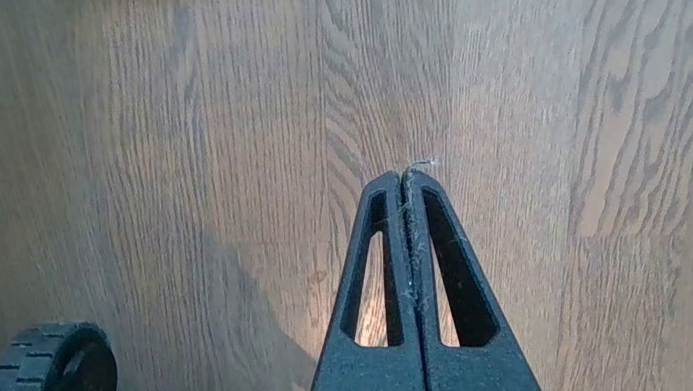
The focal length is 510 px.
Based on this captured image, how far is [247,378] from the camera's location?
22.78 inches

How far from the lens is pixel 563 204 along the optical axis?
50.9 centimetres

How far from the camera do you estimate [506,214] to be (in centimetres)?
51.5

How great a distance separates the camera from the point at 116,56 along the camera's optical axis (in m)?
0.506

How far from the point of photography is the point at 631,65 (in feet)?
1.570

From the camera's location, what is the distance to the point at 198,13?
493mm

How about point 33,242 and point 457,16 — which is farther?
point 33,242

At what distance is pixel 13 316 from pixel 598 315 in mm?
653

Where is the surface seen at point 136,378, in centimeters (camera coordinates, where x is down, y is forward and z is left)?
(21.3, 58.8, 24.4)

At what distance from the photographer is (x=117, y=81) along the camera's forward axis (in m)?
0.512

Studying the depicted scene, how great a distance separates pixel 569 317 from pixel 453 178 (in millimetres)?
200

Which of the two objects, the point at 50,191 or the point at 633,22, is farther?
the point at 50,191

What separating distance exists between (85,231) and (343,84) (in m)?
0.320

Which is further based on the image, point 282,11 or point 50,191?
point 50,191

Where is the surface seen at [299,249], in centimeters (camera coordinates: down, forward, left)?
(5.8, 54.0, 5.0)

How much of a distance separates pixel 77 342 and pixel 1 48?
11.87 inches

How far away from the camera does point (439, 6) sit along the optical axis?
1.566 ft

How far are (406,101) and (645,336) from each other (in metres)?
0.365

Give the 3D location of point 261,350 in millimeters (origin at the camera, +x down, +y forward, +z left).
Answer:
(176, 569, 96)

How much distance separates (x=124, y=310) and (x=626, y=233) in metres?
0.549

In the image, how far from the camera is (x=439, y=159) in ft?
1.666
